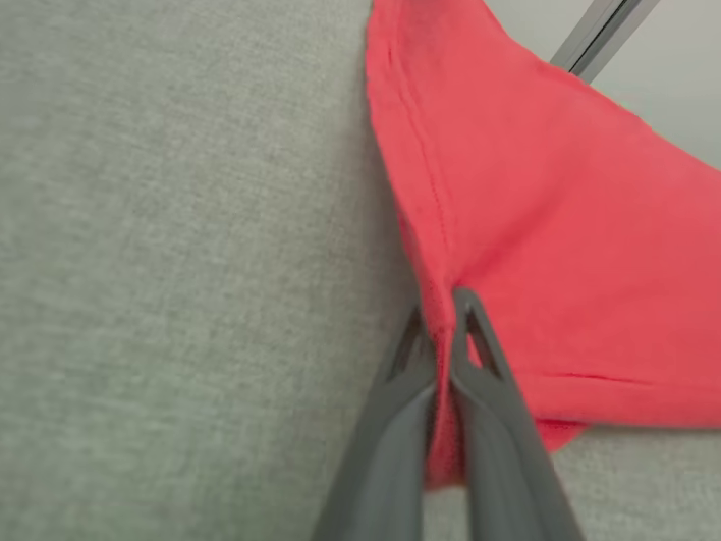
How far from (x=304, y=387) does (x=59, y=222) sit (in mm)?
64

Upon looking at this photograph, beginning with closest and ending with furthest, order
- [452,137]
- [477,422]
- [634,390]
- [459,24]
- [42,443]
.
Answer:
[477,422] < [42,443] < [634,390] < [452,137] < [459,24]

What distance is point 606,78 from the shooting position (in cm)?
58.1

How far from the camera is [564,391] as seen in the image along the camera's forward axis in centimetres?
13.2

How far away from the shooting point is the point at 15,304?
0.351ft

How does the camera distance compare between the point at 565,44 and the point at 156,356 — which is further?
the point at 565,44

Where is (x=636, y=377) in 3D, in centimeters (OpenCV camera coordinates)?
(8.7, 3.4, 14.4)

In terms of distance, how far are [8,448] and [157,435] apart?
2.2cm

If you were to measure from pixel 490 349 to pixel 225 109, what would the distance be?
11.5cm

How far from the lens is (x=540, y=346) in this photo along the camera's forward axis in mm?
140

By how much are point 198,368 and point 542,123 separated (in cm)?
16.7

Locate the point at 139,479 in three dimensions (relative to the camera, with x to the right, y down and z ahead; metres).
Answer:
(-0.039, 0.037, 0.096)

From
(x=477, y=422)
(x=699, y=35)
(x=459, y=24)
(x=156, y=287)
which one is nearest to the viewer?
(x=477, y=422)

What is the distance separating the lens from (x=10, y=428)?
3.74 inches

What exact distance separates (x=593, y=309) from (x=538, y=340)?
0.096ft

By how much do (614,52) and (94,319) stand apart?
63.6 cm

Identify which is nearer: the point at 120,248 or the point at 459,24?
the point at 120,248

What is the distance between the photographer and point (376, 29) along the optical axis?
22.8cm

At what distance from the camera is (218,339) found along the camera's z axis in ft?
0.375

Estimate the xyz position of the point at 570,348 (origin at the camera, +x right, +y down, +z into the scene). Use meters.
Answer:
(0.064, 0.024, 0.143)

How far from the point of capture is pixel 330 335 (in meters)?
0.123

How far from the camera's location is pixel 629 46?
1.793 feet

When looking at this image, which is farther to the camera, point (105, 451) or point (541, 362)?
point (541, 362)
